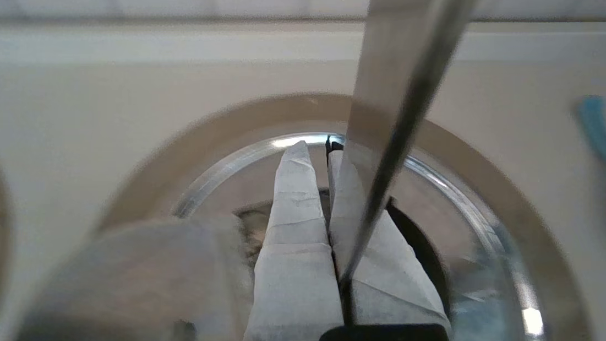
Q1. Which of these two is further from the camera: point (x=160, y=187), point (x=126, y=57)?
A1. point (x=126, y=57)

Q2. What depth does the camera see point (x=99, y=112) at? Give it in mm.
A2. 273 mm

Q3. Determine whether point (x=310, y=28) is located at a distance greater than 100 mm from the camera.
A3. yes

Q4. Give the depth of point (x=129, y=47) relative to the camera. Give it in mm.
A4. 289 mm

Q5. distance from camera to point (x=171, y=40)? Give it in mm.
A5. 287 mm

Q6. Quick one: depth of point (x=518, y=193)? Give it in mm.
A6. 260 mm

